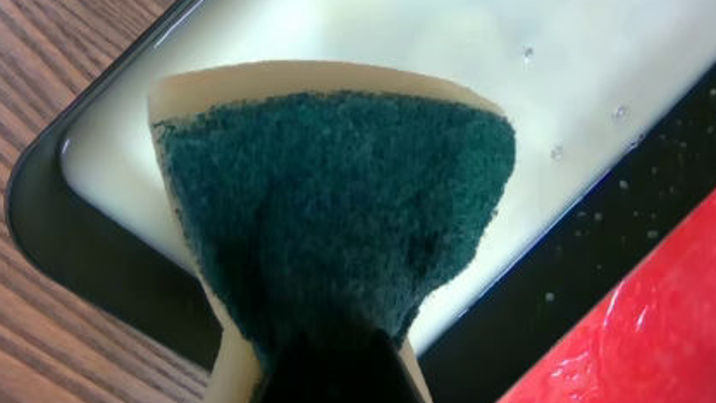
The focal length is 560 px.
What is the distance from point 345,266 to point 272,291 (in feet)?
0.04

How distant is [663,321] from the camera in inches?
12.38

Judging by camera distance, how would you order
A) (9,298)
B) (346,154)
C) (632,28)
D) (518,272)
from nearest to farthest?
(346,154) < (9,298) < (632,28) < (518,272)

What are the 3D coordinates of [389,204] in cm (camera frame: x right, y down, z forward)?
(0.5, 0.0, 8.6)

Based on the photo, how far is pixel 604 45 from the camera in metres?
0.22

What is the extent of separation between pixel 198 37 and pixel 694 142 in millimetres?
199

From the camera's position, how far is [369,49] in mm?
185

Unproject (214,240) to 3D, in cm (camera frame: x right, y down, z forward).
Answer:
(-2.1, 0.6, 8.2)

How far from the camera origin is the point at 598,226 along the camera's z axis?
9.27 inches

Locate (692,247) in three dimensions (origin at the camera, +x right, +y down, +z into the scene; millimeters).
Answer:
(175, 23, 296)

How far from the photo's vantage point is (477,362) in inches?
9.27

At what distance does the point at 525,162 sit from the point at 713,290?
0.17 meters

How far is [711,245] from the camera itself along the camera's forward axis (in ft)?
0.99

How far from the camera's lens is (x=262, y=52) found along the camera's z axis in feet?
0.57

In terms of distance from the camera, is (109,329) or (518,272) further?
(518,272)

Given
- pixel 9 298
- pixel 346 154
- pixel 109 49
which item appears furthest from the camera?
pixel 9 298

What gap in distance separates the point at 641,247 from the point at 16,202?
21.3cm

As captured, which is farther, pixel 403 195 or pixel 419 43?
pixel 419 43

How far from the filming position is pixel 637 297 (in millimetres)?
298

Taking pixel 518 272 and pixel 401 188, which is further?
pixel 518 272

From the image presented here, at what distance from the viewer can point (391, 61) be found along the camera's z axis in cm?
19.0

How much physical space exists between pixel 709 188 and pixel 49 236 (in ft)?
0.75
